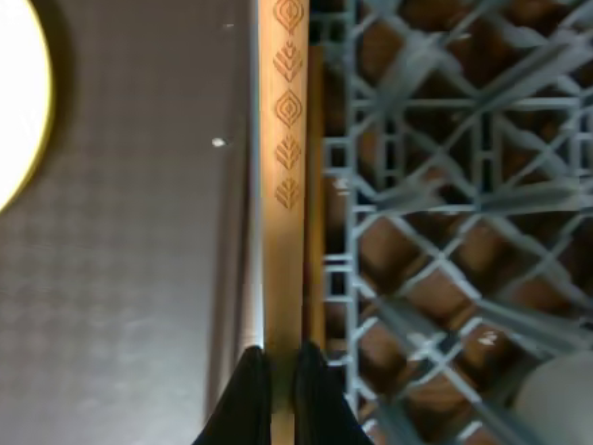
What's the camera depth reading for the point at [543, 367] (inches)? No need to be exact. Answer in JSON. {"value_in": 9}
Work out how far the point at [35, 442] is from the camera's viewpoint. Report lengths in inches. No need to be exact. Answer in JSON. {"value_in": 9}
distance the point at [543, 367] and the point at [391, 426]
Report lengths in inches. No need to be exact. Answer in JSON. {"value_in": 3}
